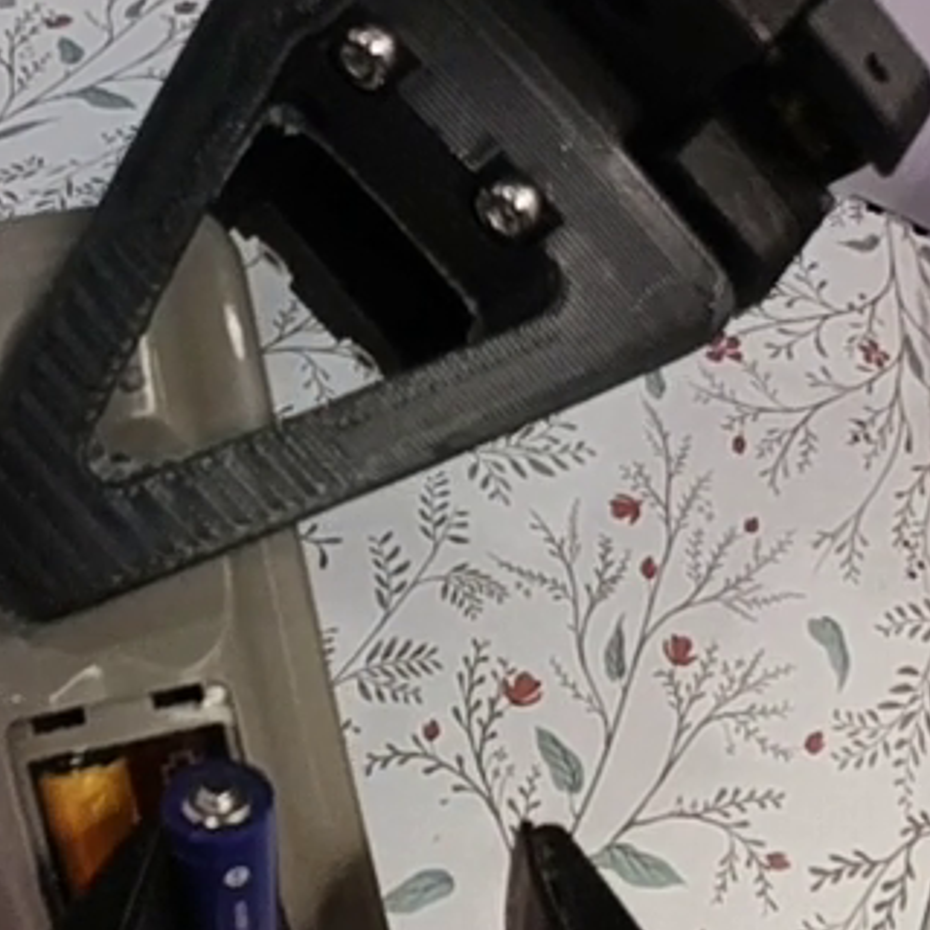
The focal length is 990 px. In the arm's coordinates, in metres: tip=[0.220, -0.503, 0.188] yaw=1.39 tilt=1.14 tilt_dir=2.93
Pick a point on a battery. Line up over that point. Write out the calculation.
Battery: pixel (219, 800)
Where the gripper would land: (342, 889)
Gap right in the image ≈ -0.012 m
Gap up in the image ≈ 0.004 m
Image right, in the arm's axes = (cos(yaw), sin(yaw)) = (cos(1.39), sin(1.39)) = (0.180, 0.984)
Image up, in the arm's axes = (-sin(yaw), cos(yaw)) = (-0.984, 0.180)
Move = gap right * image right + gap up * image up = -0.012 * (0.180, 0.984) + 0.004 * (-0.984, 0.180) = (-0.006, -0.011) m
New position = tip + move = (0.220, -0.503) + (-0.006, -0.011) = (0.214, -0.514) m
Length of the move = sqrt((-0.006)^2 + (-0.011)^2) = 0.013 m
Lined up before the move (within 0.02 m)? 0.013 < 0.02, so yes
